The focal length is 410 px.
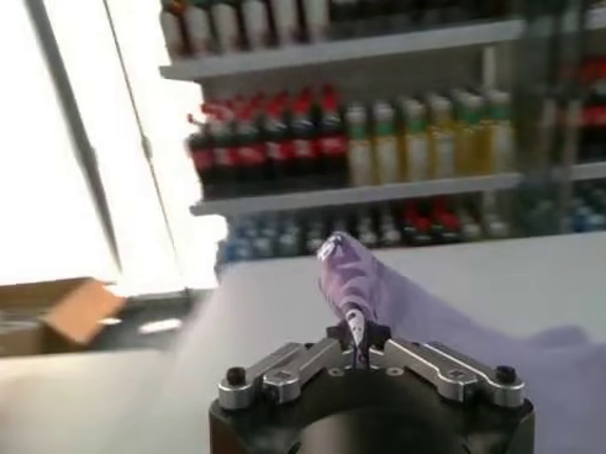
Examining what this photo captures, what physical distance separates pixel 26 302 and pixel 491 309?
2181 millimetres

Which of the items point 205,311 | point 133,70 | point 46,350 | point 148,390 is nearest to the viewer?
point 148,390

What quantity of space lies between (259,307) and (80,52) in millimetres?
1608

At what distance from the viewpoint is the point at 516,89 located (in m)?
0.954

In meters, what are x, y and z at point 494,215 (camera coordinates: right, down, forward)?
(0.550, -0.034, 1.131)

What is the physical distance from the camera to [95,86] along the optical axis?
1.685 meters

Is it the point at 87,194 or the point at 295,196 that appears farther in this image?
the point at 87,194

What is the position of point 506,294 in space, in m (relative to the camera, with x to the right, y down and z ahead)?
(0.225, 0.074, 0.432)

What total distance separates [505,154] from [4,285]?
2181 mm

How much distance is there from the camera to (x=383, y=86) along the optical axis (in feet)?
4.199

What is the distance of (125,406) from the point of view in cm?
37.0

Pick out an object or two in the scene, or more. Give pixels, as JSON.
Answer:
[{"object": "shirt", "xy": [493, 358]}]

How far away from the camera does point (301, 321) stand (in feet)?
1.464

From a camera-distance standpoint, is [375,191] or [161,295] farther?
[161,295]

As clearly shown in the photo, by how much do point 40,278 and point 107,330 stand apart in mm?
427

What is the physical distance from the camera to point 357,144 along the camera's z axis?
1.034 meters

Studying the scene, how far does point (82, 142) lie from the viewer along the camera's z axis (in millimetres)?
1756

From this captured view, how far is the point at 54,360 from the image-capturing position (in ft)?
1.463
